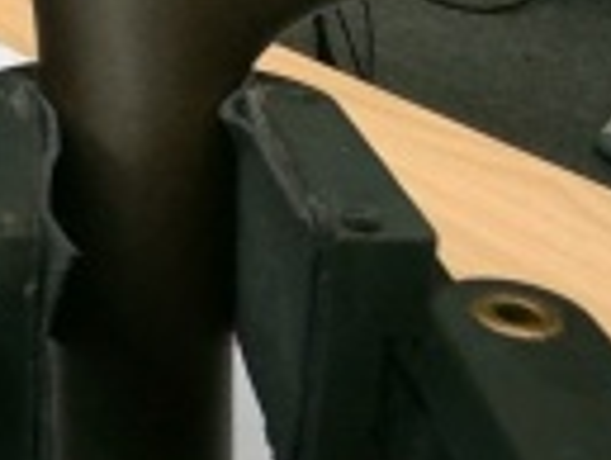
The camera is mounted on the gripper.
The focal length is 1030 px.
Which of these is closer to the viewer: point (608,144) or point (196,239)? Return JSON.
=> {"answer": "point (196,239)"}
Which is farther out, point (149,82) or point (566,82)? Return JSON.
=> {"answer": "point (566,82)"}
Which object has the greater depth, point (547,101) or point (476,258)? Return JSON.
=> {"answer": "point (547,101)"}
Could you estimate how far point (367,68) is from the camera? Report lengths in meters. Return JSON.
=> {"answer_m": 1.53}
